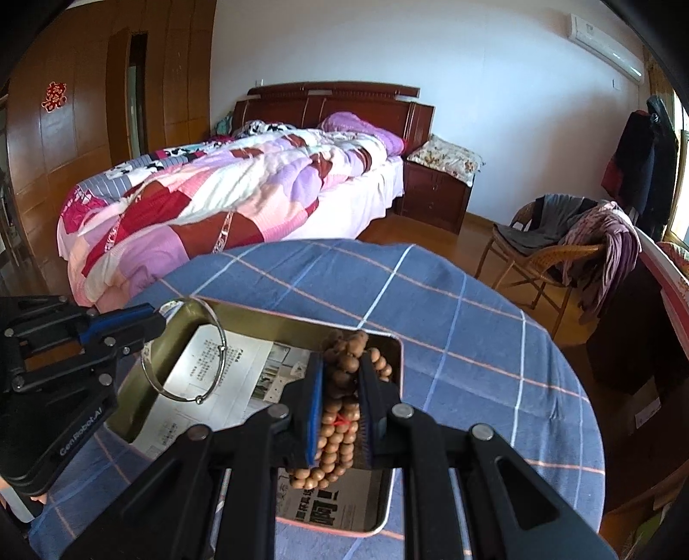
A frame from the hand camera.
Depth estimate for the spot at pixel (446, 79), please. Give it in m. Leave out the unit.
1.427
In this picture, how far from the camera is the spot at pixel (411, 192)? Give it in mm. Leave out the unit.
1813
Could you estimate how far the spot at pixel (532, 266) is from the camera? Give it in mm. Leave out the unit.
756
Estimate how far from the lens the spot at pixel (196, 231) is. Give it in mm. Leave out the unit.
504
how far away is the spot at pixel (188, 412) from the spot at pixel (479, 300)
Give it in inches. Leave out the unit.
13.1
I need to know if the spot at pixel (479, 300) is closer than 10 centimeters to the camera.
no
